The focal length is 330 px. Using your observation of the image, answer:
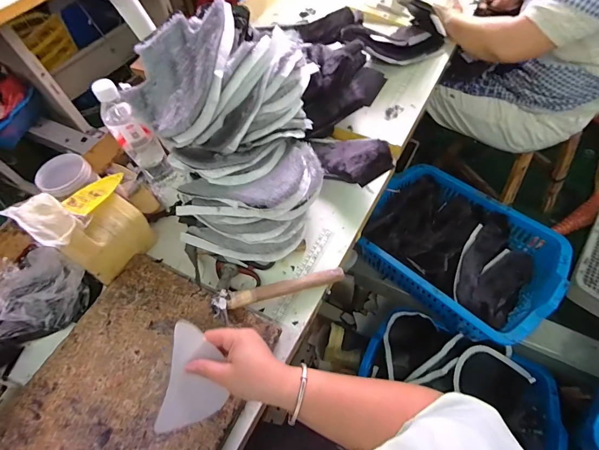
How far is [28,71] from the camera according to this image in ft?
4.525

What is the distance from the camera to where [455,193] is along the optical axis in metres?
1.063

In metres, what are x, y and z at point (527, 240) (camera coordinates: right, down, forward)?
(0.681, 0.048, 0.973)

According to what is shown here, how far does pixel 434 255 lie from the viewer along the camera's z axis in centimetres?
92.5

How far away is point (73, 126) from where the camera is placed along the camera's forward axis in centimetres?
167.3

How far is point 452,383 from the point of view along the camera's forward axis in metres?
0.915

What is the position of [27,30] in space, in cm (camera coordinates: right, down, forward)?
(-133.3, -95.4, 159.9)

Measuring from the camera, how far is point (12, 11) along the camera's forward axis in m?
1.157

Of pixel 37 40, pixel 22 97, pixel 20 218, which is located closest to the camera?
pixel 20 218

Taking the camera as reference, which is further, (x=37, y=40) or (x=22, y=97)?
(x=37, y=40)

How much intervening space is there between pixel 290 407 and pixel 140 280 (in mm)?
336

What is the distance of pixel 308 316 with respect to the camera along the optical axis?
1.723 feet

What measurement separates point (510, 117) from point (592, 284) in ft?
2.624

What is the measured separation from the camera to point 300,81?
562mm

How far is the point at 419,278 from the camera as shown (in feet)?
2.842

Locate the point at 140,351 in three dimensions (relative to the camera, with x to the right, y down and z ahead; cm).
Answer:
(-23.5, 18.6, 48.2)

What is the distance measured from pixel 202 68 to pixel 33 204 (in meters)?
0.282

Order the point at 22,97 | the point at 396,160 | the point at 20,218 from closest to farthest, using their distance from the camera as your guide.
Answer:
1. the point at 20,218
2. the point at 396,160
3. the point at 22,97

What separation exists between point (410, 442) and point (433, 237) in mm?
822

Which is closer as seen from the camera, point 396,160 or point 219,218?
point 219,218

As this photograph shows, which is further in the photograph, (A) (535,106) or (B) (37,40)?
(B) (37,40)

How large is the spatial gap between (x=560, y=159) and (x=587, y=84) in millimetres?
513

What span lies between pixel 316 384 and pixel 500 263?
850 millimetres
